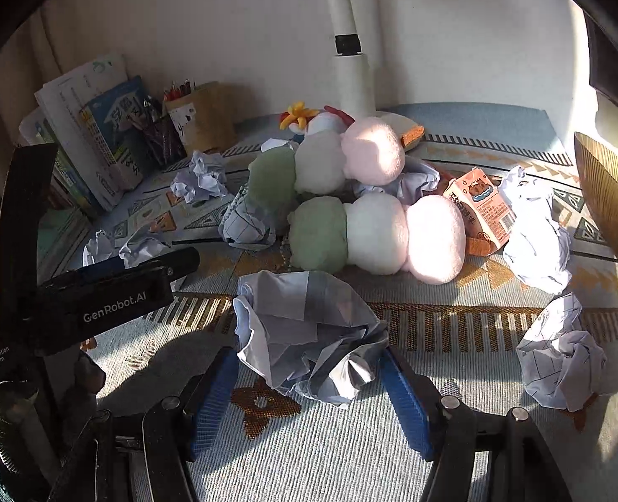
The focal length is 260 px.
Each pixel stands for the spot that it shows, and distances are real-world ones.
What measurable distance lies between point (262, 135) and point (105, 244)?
0.958ft

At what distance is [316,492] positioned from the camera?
0.08 m

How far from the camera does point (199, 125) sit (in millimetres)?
338

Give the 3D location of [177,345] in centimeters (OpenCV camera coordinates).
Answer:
(-9.1, 6.3, 15.2)

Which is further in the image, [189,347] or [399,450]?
[189,347]

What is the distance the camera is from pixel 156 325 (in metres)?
0.17

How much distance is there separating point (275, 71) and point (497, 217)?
385 millimetres

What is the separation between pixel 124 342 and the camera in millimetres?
162

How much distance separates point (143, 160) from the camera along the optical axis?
0.41m

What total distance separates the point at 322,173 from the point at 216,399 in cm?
13.7

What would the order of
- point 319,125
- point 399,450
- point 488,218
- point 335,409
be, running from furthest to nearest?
point 319,125 > point 488,218 > point 335,409 > point 399,450

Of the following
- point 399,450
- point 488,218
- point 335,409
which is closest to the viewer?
point 399,450

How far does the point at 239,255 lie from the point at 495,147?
35.4 centimetres

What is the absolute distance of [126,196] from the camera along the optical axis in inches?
15.25

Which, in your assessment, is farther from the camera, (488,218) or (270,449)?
(488,218)

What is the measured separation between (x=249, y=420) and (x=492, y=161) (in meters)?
0.35

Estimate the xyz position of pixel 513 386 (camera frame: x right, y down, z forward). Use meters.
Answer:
(0.112, 0.068, 0.092)

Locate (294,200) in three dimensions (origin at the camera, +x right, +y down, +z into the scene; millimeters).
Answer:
(-10, -34, 173)

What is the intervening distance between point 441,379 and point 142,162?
553 millimetres

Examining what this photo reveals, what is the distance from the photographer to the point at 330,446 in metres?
0.10

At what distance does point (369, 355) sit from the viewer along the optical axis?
10.3 centimetres

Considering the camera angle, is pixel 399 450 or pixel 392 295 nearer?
pixel 399 450

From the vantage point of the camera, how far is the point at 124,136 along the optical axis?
35.2 cm
